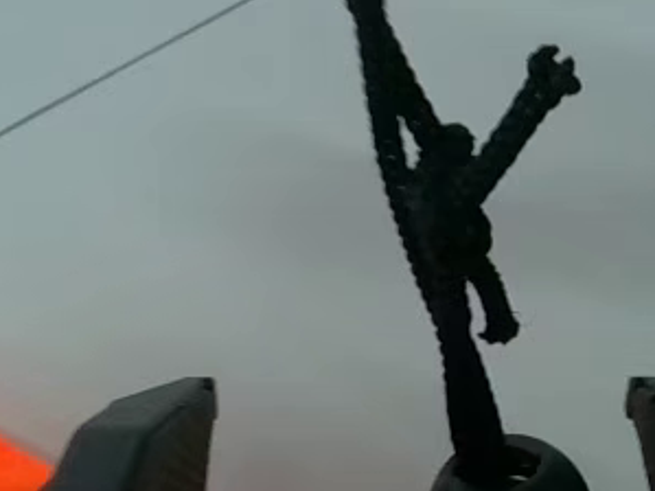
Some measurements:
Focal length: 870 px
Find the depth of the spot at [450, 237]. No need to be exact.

approx. 8 cm

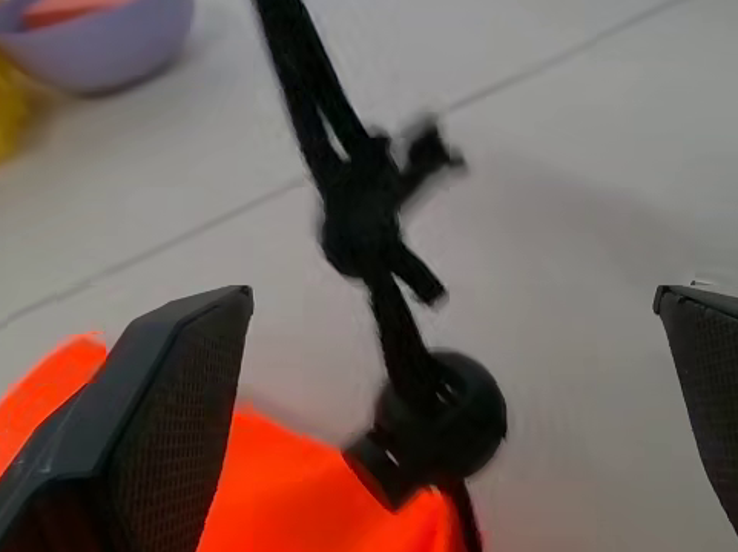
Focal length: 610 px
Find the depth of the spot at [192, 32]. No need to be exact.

approx. 44 cm

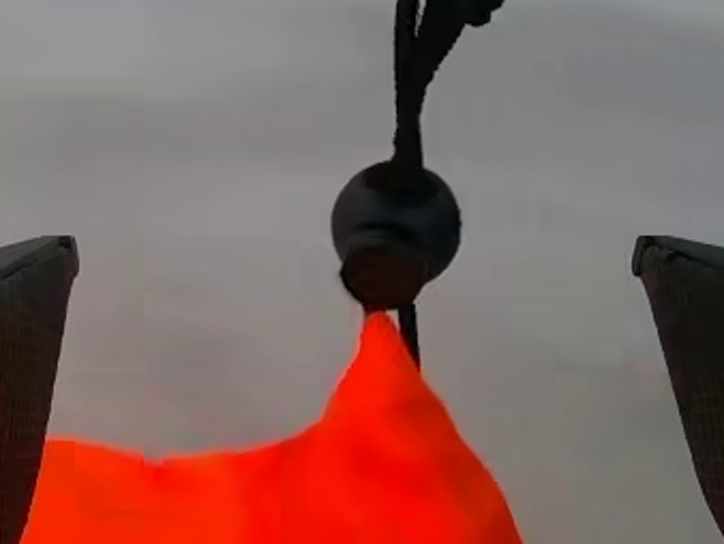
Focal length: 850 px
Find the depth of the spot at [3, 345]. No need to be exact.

approx. 8 cm

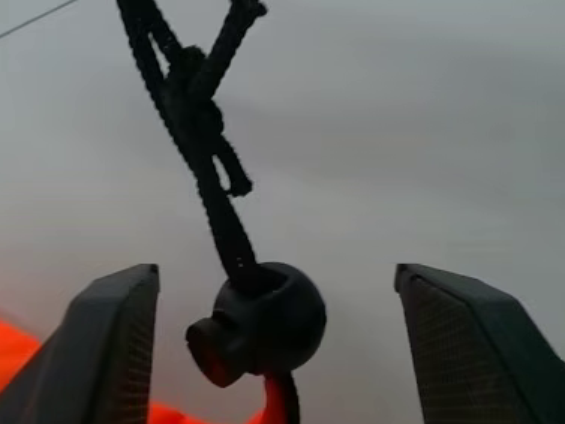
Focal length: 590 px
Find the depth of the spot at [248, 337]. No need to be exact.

approx. 10 cm

